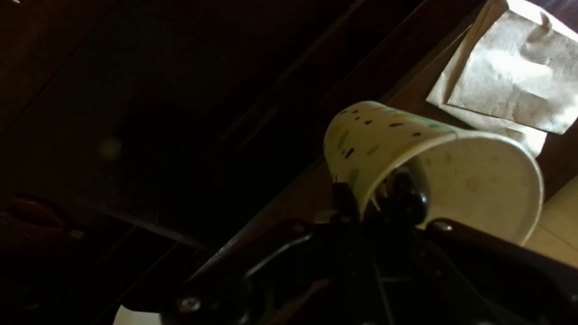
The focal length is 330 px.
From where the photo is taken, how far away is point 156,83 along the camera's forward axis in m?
0.477

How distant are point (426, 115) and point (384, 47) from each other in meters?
0.103

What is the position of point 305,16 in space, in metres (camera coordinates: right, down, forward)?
(0.021, -0.217, 0.483)

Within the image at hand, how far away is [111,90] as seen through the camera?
46.7 centimetres

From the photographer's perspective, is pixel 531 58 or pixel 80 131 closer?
pixel 531 58

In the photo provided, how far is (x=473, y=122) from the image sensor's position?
331mm

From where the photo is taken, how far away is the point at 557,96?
1.106ft

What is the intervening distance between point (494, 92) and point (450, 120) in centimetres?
4.8

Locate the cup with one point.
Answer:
[392,131]

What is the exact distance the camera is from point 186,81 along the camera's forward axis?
0.486 meters

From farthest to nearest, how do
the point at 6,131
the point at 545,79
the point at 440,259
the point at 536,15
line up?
the point at 6,131 → the point at 545,79 → the point at 536,15 → the point at 440,259

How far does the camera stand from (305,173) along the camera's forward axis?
306mm

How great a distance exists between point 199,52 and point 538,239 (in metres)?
0.509

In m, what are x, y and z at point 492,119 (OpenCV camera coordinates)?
(0.204, -0.046, 0.336)

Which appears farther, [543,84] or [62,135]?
[62,135]

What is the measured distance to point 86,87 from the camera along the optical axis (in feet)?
1.502

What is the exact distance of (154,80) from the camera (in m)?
0.475

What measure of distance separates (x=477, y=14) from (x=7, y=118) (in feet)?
1.879
